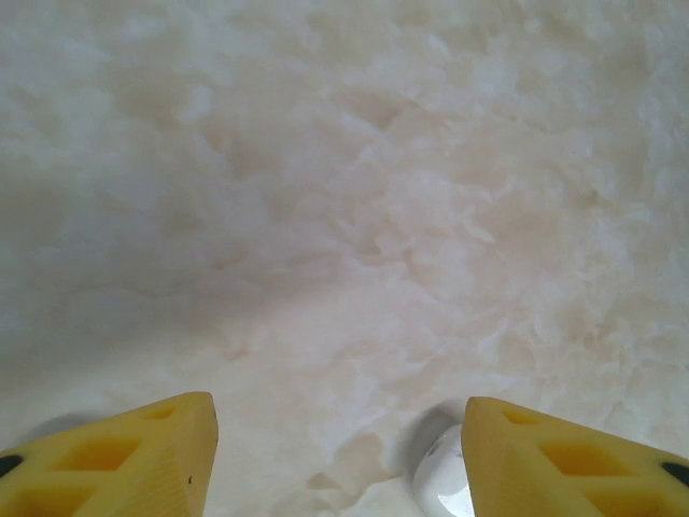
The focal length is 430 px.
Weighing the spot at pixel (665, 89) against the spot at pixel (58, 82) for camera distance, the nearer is the spot at pixel (58, 82).
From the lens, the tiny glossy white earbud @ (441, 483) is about 206 millimeters away.
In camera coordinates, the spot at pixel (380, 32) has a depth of 267 millimeters.
